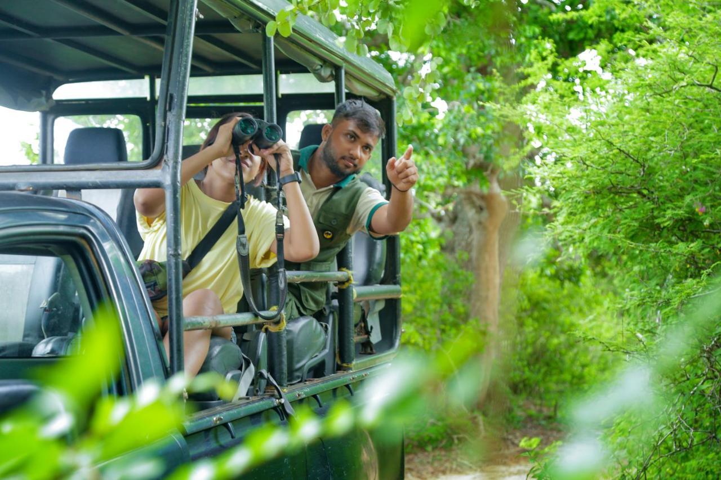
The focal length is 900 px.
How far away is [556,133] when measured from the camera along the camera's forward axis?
536 centimetres

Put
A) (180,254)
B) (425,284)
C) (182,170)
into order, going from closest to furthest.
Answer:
(180,254)
(182,170)
(425,284)

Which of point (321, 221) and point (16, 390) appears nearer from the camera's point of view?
point (16, 390)

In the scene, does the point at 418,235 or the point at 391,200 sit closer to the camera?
the point at 391,200

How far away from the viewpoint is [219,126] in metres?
3.16

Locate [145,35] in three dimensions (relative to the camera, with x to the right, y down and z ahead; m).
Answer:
(-0.89, -0.85, 3.74)

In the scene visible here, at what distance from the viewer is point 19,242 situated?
1904 mm

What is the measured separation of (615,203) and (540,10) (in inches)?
203

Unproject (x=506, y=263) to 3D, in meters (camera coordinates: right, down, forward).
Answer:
(1.87, 0.30, 11.50)

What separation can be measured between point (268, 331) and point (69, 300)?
0.94m

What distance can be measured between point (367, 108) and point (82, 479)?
366 cm

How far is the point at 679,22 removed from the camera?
4.39 m

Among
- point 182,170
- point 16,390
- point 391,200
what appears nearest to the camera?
point 16,390

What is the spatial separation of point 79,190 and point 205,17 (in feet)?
4.08

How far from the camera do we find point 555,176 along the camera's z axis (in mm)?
5016

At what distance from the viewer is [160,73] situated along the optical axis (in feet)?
15.4

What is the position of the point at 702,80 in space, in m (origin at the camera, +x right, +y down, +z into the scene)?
(1.66, -0.77, 4.36)

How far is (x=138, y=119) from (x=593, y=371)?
7934 mm

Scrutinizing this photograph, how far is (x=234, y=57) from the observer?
425cm

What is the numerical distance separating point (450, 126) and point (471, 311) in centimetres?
287

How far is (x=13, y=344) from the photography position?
2.35 metres

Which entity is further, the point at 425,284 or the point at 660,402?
the point at 425,284

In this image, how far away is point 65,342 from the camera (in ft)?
7.43
